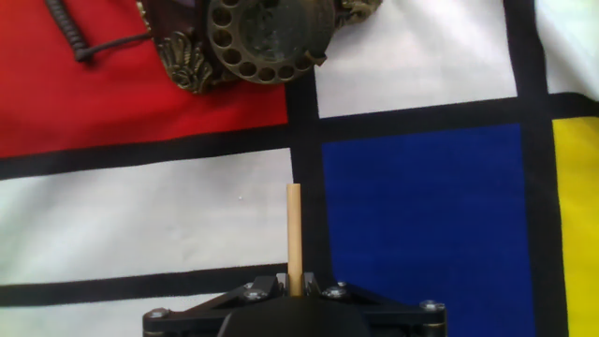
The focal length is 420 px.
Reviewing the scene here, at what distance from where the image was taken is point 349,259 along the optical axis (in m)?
0.356

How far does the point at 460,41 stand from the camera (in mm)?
343

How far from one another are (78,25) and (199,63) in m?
0.136

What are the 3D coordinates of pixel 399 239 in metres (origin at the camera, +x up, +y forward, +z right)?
(-0.062, 0.352, 0.080)

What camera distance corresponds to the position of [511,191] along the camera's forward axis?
13.48 inches

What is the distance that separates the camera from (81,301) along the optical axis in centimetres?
37.5

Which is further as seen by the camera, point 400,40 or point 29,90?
point 29,90

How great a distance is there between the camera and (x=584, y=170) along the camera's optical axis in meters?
0.337

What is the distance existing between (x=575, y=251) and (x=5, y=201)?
48.3 cm

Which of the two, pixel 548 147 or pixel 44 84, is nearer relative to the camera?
pixel 548 147

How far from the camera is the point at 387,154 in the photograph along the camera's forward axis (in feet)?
1.150

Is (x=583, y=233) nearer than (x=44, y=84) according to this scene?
Yes

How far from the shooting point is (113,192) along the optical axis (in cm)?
36.8

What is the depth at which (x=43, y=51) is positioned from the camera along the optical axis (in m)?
0.371

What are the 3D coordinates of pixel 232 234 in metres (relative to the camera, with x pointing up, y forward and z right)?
(-0.060, 0.363, -0.060)

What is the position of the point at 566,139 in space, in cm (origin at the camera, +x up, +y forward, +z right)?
(2.0, 33.7, 21.0)

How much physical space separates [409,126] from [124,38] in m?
0.251

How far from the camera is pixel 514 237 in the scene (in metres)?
0.343

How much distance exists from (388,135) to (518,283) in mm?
159

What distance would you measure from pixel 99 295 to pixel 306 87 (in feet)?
0.841

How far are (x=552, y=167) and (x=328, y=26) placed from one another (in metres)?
0.213
